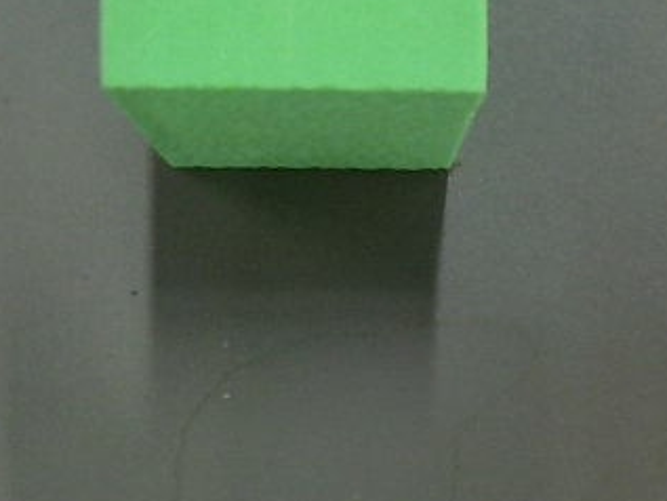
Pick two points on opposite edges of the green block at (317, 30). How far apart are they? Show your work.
Real size ≈ 5.9 cm
Edge pixels: (102, 30), (484, 30)
Size in the image = 484 - 102 = 382 px
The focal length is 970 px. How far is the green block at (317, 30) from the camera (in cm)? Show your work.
Depth = focal length · real size / size in the image = 970 · 5.9 / 382 = 15.0 cm
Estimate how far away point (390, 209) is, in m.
0.210
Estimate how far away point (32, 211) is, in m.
0.211
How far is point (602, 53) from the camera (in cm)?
20.9
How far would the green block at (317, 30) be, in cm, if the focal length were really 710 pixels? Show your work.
Depth = focal length · real size / size in the image = 710 · 5.9 / 382 = 11.0 cm
